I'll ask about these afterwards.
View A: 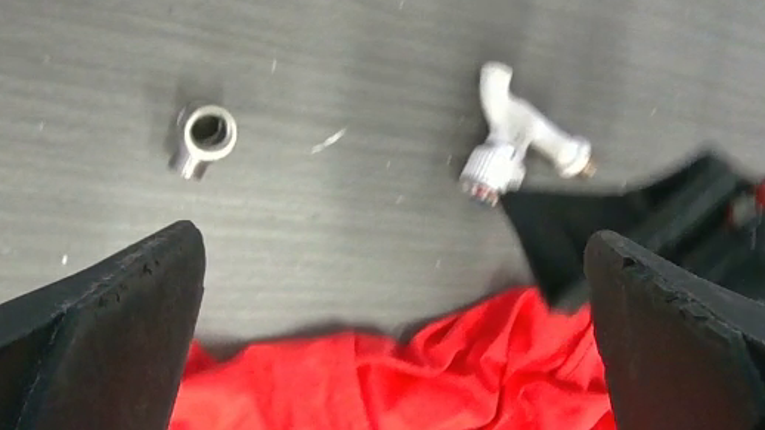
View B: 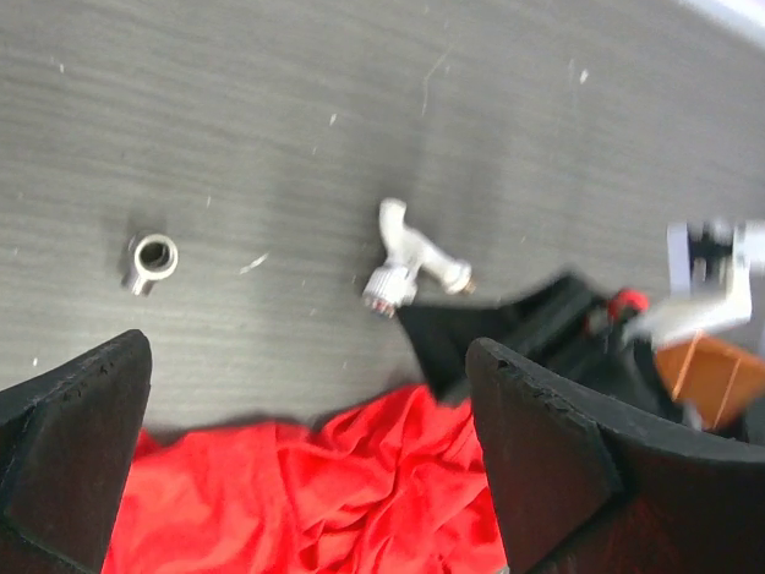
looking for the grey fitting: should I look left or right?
left

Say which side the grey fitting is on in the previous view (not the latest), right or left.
left

